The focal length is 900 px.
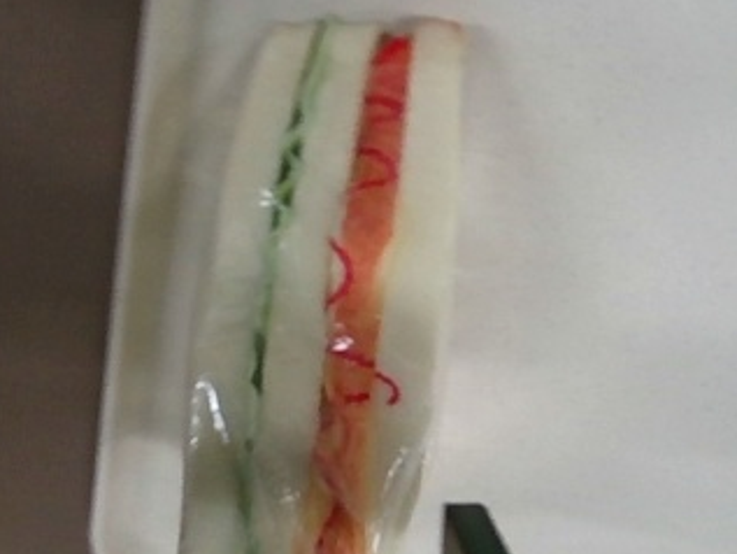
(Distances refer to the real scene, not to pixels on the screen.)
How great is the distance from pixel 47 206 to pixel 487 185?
0.12 metres

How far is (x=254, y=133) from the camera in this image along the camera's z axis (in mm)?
203

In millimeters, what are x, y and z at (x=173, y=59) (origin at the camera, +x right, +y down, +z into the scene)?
(-50, -55, 223)

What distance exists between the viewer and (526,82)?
221 millimetres

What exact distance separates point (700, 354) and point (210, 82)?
5.93 inches

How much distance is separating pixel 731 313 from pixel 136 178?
16.2 centimetres

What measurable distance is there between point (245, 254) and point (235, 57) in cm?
6.2

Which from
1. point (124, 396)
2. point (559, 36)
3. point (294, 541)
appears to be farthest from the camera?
point (124, 396)

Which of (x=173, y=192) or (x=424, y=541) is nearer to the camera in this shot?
(x=173, y=192)

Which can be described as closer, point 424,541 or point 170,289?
point 170,289

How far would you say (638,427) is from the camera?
0.26 meters

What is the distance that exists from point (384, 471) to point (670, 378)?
0.12 m

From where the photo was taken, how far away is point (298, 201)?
0.19 meters

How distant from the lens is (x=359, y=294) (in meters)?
0.18

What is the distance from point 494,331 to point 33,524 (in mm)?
171

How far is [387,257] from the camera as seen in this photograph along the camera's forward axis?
0.18m

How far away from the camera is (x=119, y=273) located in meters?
0.25

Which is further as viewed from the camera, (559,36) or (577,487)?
(577,487)

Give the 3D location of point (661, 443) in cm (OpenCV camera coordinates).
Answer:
(8.3, 4.7, 26.6)

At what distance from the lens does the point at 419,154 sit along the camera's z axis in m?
0.20

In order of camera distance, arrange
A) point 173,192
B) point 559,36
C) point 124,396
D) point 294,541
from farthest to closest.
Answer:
1. point 124,396
2. point 173,192
3. point 559,36
4. point 294,541

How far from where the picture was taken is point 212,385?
0.18 metres

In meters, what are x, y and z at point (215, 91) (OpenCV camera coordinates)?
(-0.039, -0.047, 0.227)
